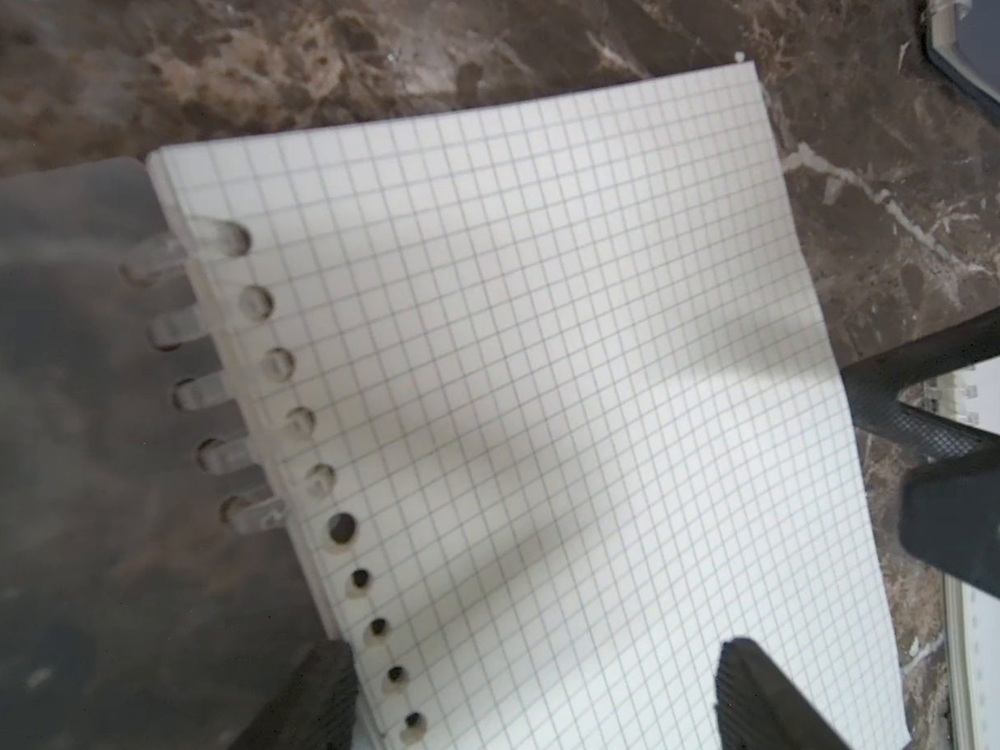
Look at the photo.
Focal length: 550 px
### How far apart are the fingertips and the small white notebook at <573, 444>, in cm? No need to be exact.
4

